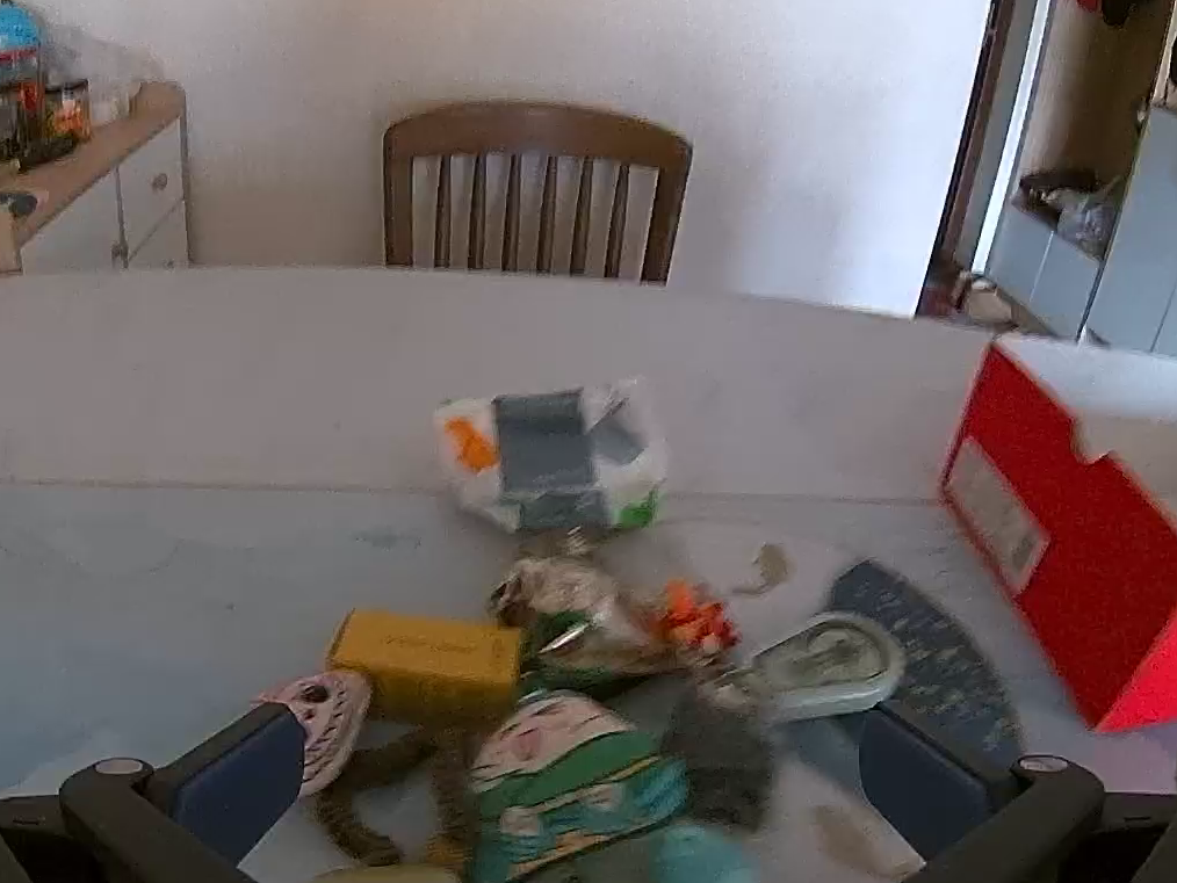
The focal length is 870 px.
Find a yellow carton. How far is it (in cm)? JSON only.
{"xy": [428, 670], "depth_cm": 31.6}
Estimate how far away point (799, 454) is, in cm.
52.8
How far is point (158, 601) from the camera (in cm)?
36.6
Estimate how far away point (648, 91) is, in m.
1.228
